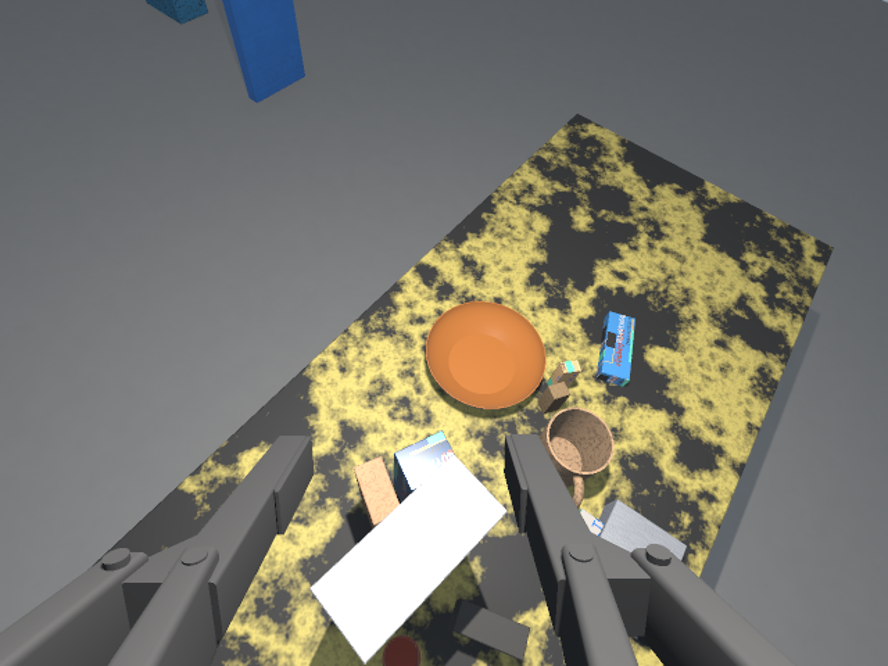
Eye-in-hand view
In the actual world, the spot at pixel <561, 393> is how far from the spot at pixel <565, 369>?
approximately 29 mm
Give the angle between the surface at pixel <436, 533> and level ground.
approximately 0 degrees
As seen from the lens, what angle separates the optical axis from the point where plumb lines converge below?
approximately 31 degrees
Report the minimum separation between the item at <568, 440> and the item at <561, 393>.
approximately 24 mm
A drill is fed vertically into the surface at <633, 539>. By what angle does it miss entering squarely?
approximately 0 degrees
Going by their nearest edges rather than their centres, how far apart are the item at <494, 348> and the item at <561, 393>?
approximately 10 mm
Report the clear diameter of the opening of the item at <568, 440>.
approximately 68 mm
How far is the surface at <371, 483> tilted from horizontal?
approximately 0 degrees
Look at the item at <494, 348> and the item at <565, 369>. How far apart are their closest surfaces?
approximately 13 mm
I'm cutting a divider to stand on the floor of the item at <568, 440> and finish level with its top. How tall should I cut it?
approximately 81 mm
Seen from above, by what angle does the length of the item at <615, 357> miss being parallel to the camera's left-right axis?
approximately 74 degrees
